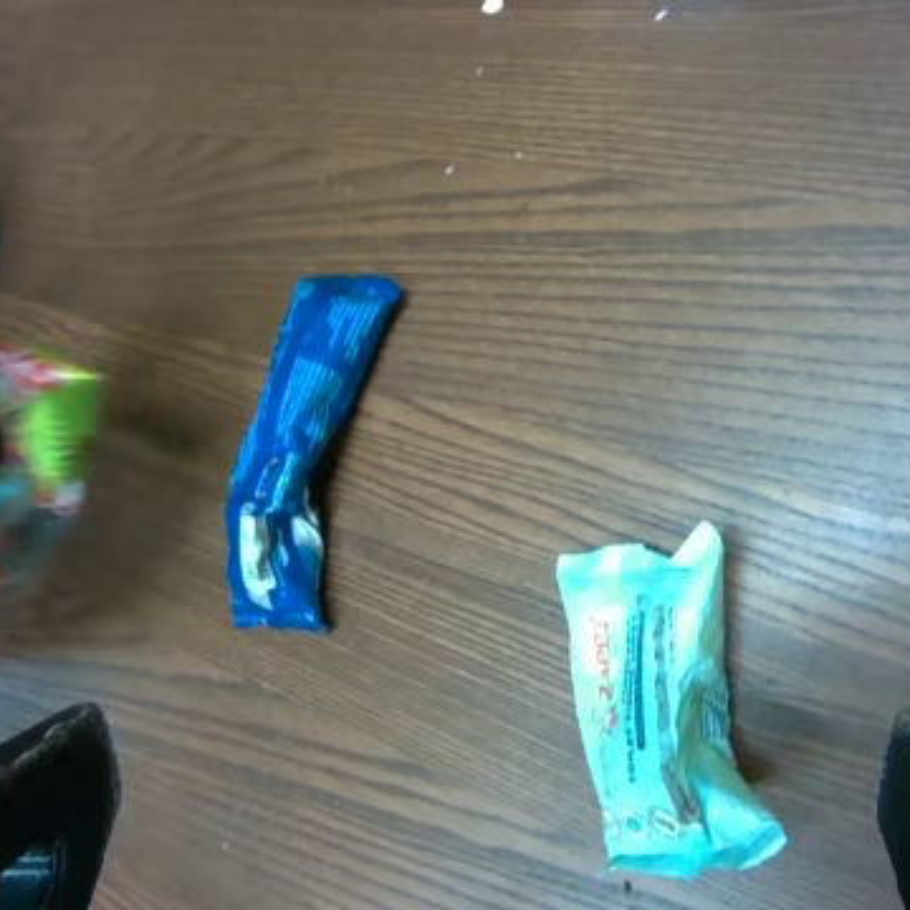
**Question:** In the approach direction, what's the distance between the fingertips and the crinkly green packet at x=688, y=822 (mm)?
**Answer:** 129 millimeters.

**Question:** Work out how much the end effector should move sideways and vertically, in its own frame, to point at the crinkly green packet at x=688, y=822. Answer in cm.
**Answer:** Right by 6.6 centimeters and down by 16.0 centimeters.

